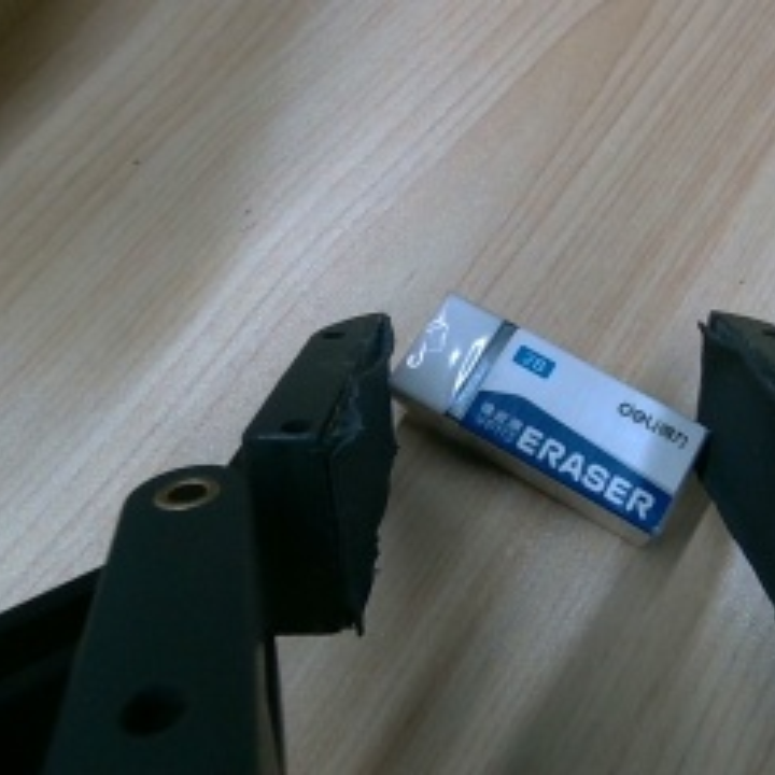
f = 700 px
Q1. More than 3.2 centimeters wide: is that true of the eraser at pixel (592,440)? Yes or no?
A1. No.

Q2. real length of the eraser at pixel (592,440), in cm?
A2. Probably 4.0 centimeters.

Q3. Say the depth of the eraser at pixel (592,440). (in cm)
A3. 9.5 centimeters or so.

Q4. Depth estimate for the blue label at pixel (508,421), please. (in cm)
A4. Roughly 9.7 centimeters from the viewpoint.

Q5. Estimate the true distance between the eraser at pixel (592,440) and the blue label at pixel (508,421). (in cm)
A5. Somewhere around 1.2 centimeters.

